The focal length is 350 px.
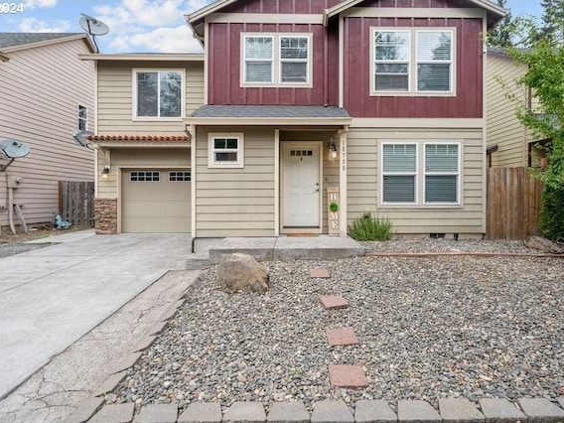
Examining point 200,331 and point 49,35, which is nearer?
point 200,331

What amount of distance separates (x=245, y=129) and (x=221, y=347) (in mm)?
5405

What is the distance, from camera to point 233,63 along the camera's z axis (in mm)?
8117

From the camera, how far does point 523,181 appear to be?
7.47 metres

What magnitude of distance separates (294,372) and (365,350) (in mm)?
644

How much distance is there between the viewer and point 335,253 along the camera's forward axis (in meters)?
5.66

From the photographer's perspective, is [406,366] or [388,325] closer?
[406,366]

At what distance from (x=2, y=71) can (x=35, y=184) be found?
3.36 m

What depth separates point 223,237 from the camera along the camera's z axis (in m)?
7.51

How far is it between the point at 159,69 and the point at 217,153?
4447mm

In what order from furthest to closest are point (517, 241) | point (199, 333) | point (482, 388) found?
point (517, 241), point (199, 333), point (482, 388)

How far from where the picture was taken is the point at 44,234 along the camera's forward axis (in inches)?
419

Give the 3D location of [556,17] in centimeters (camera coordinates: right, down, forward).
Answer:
(396, -280, 491)

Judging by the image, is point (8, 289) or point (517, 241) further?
point (517, 241)

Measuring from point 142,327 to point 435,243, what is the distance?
552cm

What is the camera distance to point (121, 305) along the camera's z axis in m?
4.30

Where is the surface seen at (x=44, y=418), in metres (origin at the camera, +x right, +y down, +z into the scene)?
(-1.46, 1.27, 2.21)

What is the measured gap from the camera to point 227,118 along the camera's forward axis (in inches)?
278

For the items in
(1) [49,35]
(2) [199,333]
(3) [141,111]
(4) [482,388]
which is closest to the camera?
(4) [482,388]

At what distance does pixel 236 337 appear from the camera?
3056mm

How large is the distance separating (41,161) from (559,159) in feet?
45.4

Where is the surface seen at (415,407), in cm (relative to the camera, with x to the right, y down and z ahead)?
(81, 119, 209)

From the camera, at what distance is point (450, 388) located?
225 cm
